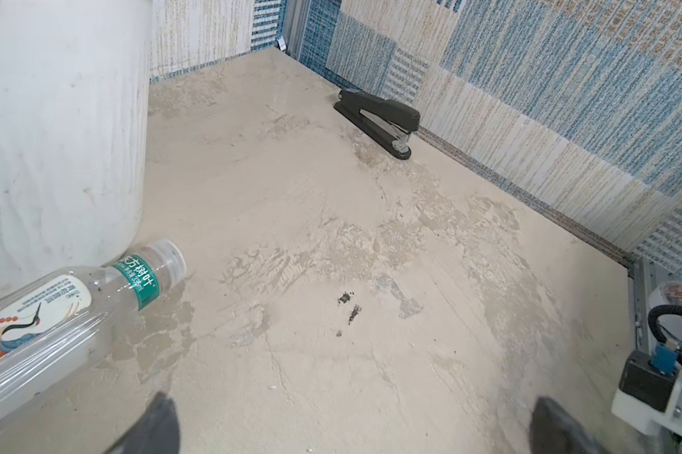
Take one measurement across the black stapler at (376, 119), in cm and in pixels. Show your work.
Physical size ≈ 13.4 cm
Opposite edges: (337, 101), (409, 135)
Size in pixels = √((409 - 337)² + (135 - 101)²) = 80 px
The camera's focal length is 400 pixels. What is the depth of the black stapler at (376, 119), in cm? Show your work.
Distance = focal length × physical size / size in pixels = 400 × 13.4 / 80 = 67.0 cm
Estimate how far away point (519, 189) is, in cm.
69.5
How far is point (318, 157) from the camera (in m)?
0.562
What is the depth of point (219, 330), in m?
0.345
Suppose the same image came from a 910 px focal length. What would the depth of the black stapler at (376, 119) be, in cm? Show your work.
Distance = focal length × physical size / size in pixels = 910 × 13.4 / 80 = 152.4 cm
